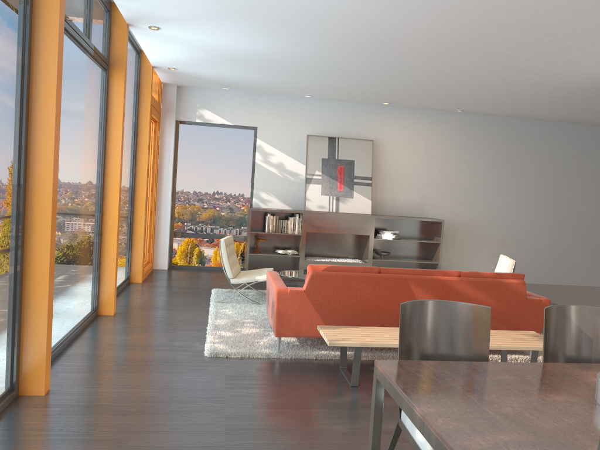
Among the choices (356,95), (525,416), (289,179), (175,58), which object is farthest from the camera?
(289,179)

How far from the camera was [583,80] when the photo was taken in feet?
21.9

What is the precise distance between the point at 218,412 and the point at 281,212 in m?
5.90

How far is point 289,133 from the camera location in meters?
9.24

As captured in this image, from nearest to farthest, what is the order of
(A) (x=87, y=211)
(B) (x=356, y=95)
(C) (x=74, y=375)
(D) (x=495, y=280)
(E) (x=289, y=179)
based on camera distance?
(C) (x=74, y=375) < (D) (x=495, y=280) < (A) (x=87, y=211) < (B) (x=356, y=95) < (E) (x=289, y=179)

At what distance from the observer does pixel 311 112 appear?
9.27m

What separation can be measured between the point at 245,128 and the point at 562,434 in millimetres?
7971

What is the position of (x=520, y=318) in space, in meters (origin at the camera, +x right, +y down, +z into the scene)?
(2.07, 0.92, 4.87)

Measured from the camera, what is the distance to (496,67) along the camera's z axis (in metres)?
6.33

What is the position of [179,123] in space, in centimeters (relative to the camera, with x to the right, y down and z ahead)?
(-208, -168, 899)

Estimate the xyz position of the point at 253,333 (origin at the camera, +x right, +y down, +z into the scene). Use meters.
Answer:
(-0.47, 1.14, 5.23)

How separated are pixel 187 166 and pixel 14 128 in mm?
5854

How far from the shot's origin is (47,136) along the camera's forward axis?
11.2 ft

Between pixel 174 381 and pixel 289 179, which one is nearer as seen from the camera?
pixel 174 381

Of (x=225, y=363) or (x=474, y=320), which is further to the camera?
(x=225, y=363)

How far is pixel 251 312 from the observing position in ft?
19.9

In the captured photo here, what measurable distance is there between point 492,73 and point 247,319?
434 cm

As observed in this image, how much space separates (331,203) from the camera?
907 centimetres

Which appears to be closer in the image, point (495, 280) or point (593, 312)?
point (593, 312)

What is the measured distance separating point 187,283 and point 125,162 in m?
2.06

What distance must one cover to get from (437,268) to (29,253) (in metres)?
7.10

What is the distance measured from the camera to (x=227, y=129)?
915 centimetres

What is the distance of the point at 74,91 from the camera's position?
4437 millimetres
